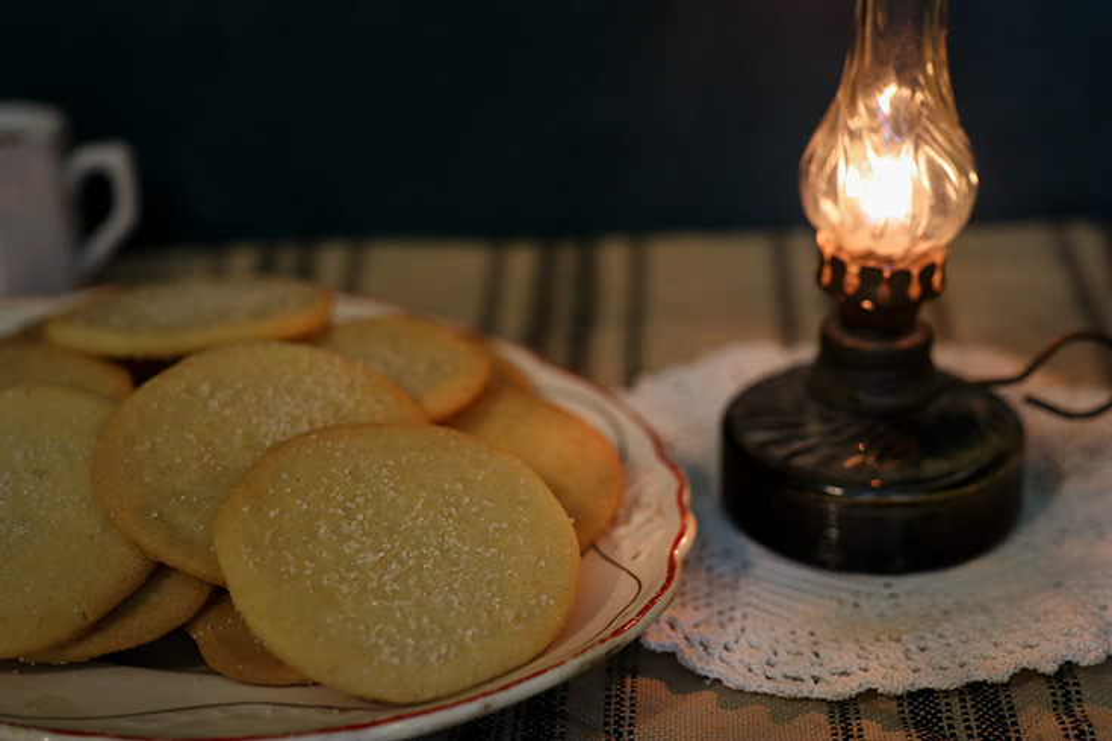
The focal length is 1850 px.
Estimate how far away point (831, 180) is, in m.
0.46
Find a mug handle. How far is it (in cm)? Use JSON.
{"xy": [121, 198], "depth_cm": 65.4}
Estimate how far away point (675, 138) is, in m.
0.68
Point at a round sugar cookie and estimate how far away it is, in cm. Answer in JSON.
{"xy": [397, 558], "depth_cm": 40.7}
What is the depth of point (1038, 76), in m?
0.66
